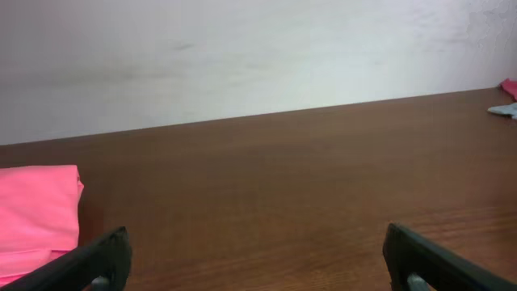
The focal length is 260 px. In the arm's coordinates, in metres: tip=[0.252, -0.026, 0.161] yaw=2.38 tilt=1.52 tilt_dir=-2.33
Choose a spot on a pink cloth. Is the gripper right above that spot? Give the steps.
Pink cloth: pixel (40, 188)
Going straight down, the gripper lands: below the image
Error right in the image ≈ -0.276 m
Error up in the image ≈ 0.188 m
Image right, in the arm's axes = (cos(yaw), sin(yaw)) = (cos(2.38), sin(2.38)) = (-0.724, 0.690)
Image up, in the arm's axes = (-sin(yaw), cos(yaw)) = (-0.690, -0.724)
Move = error right × image right + error up × image up = -0.276 × (-0.724, 0.690) + 0.188 × (-0.690, -0.724) = (0.070, -0.327) m
New position = tip + move = (0.252, -0.026) + (0.070, -0.327) = (0.322, -0.353) m
Length of the move = √(0.070² + (-0.327)²) = 0.334 m
Lined up (within 0.02 m)? 0.334 ≥ 0.02, so no
